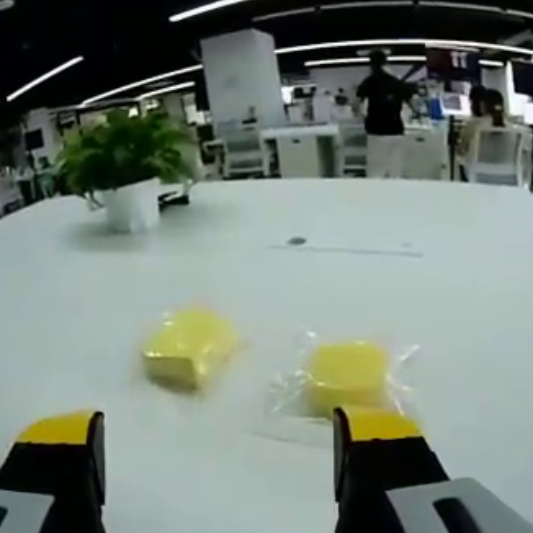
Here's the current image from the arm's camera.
Question: After flipping this image so top swaps with bottom, is the green plant on the right or left?
Answer: Left.

Question: To tow the green plant closer to the centre of the photo, which side of it should the rope be tied to, right or left?
Answer: Right.

Question: Starting from the centre of the picture, which direction leads away from the white pot at (129, 206), right or left?
Answer: Right.

